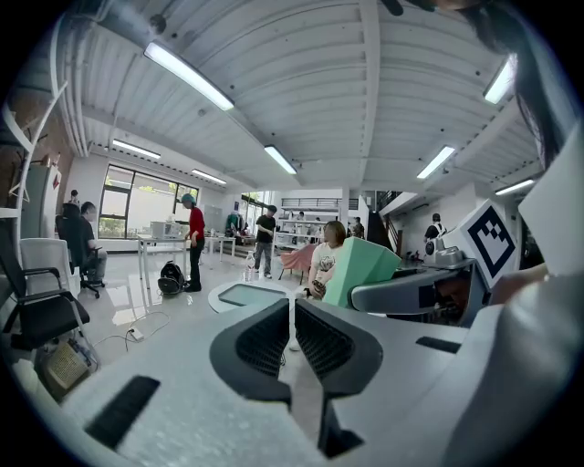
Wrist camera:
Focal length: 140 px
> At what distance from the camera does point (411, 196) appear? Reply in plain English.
The distance from the camera to point (411, 196) is 405.8 cm.
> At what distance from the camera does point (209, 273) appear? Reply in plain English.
The distance from the camera to point (209, 273) is 272.4 cm.
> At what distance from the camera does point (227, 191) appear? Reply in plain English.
The distance from the camera to point (227, 191) is 525.4 cm.
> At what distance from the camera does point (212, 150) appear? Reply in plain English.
The distance from the camera to point (212, 150) is 277.7 cm.
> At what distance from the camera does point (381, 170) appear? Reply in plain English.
The distance from the camera to point (381, 170) is 306.5 cm.
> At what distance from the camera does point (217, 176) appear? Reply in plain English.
The distance from the camera to point (217, 176) is 439.1 cm.
